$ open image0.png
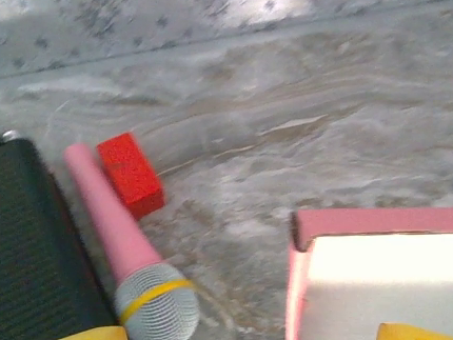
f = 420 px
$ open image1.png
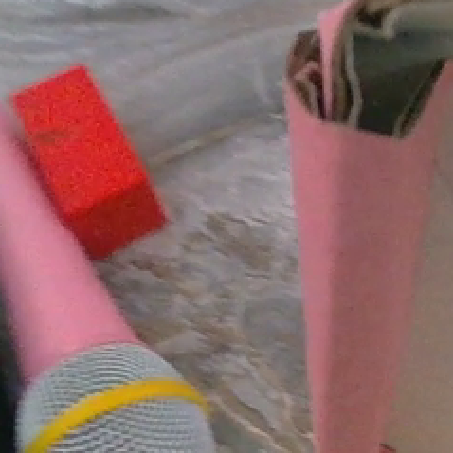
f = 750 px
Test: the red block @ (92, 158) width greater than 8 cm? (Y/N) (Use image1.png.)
N
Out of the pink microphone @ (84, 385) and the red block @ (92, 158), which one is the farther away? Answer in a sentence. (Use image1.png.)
Between the pink microphone @ (84, 385) and the red block @ (92, 158), the greater distance from the camera belongs to the red block.
